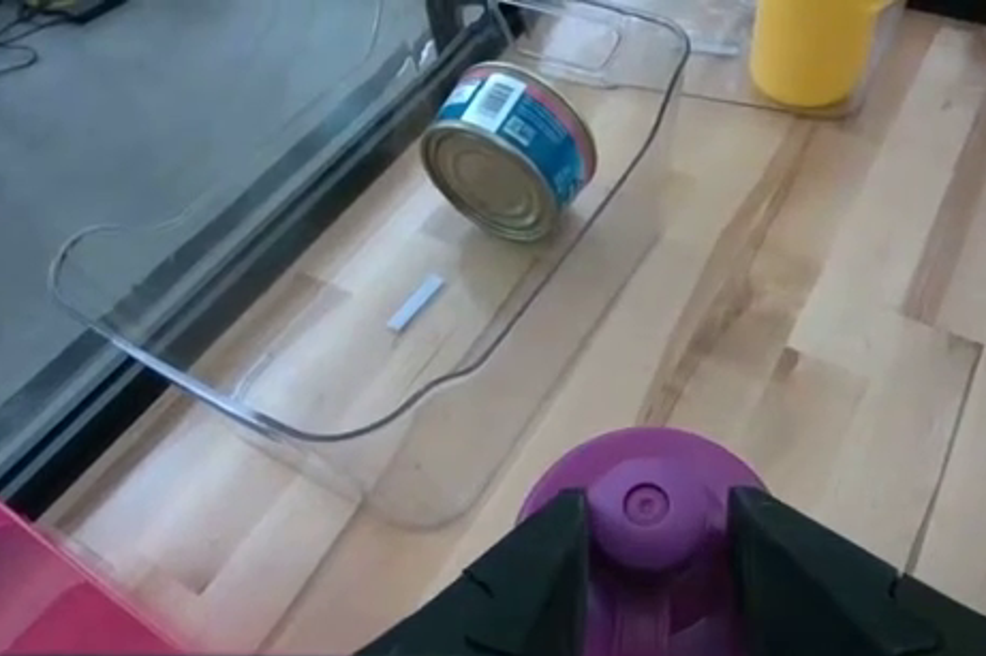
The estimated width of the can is 76mm.
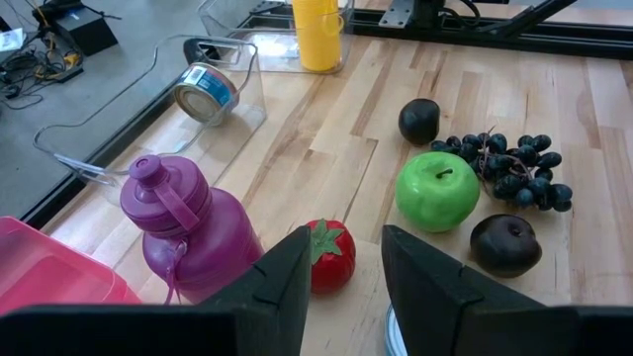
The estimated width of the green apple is 77mm.
